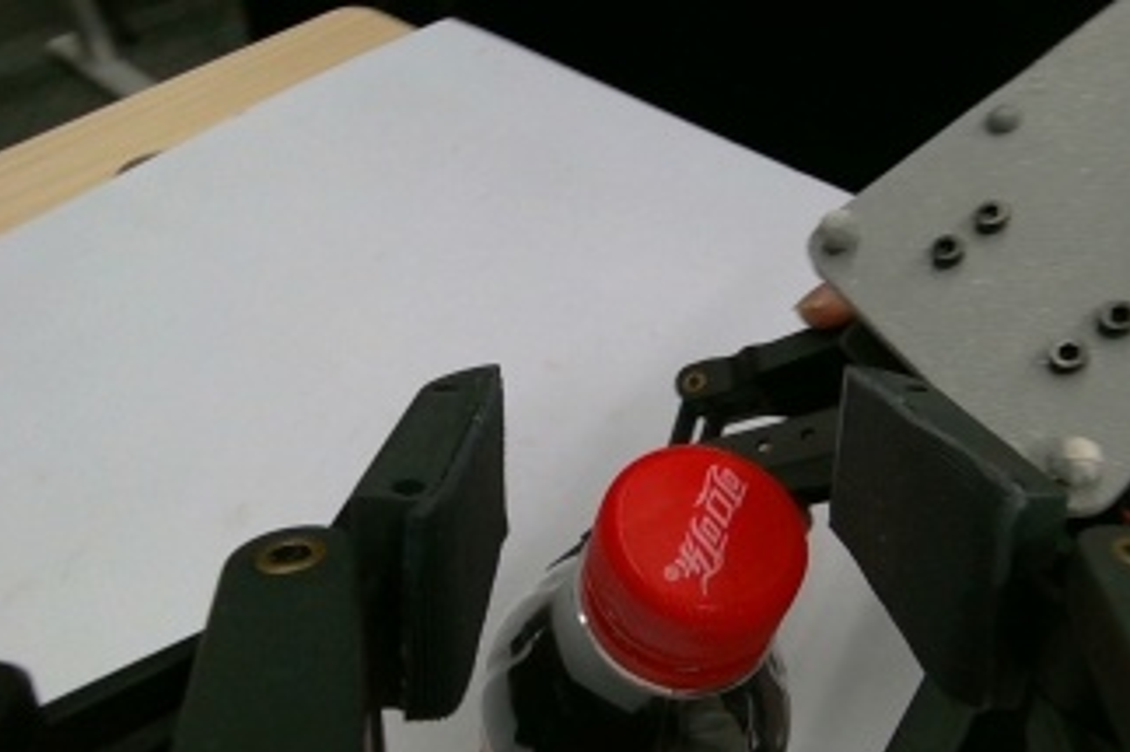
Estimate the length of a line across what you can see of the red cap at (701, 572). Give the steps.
Real span ≈ 2.5 cm
Edges: (597, 521), (782, 613)
Span in pixels = √((782 - 597)² + (613 - 521)²) = 207 px
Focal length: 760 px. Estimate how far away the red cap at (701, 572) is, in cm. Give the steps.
Depth = focal length × real span / span in pixels = 760 × 2.5 / 207 = 9.2 cm
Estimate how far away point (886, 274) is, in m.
0.117
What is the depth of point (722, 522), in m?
0.096
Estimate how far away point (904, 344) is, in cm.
11.4
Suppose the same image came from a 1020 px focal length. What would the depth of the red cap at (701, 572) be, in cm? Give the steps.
Depth = focal length × real span / span in pixels = 1020 × 2.5 / 207 = 12.3 cm
